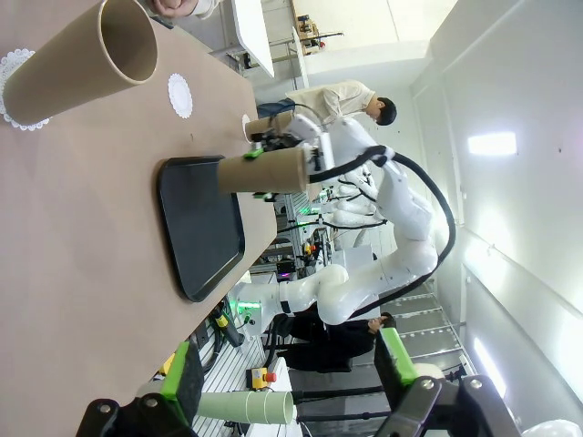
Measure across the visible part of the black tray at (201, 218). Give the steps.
Actual span ≈ 26.1 cm
Edges: (189, 158), (215, 285)
Span in the image = sqrt((215 - 189)^2 + (285 - 158)^2) = 130 px
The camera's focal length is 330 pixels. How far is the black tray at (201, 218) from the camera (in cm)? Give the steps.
Depth = focal length * actual span / span in the image = 330 * 26.1 / 130 = 66.3 cm
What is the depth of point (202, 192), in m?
0.674
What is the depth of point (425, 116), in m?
4.679
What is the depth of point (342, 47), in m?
4.195
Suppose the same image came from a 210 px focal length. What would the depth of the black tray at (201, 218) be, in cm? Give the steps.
Depth = focal length * actual span / span in the image = 210 * 26.1 / 130 = 42.2 cm
